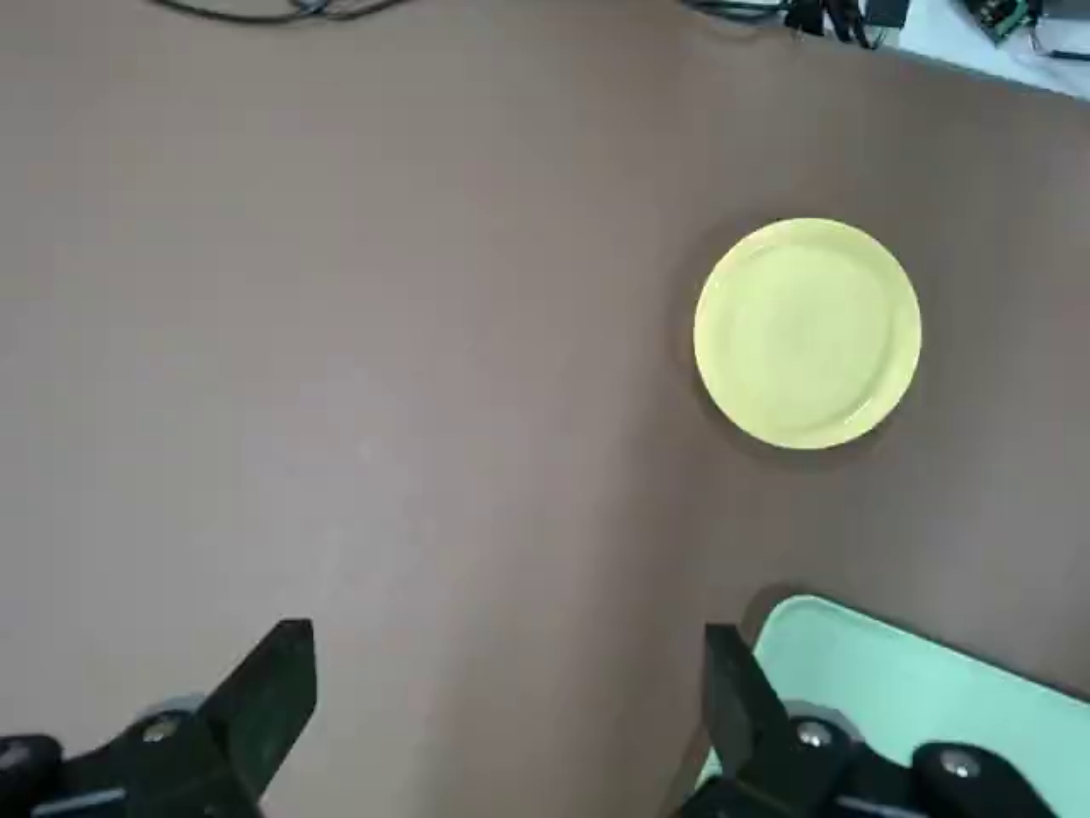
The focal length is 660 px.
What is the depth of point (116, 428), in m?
0.55
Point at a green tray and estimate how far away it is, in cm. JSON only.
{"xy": [910, 691], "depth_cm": 55.8}
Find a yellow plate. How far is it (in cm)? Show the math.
Pixel: (808, 311)
Endpoints: (807, 218), (807, 447)
Apparent size = 447 − 218 = 229 px
Real size ≈ 18.5 cm
Distance = focal length × real size ÷ apparent size = 660 × 18.5 ÷ 229 = 53.3 cm
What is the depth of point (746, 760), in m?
0.10
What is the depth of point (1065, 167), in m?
0.55
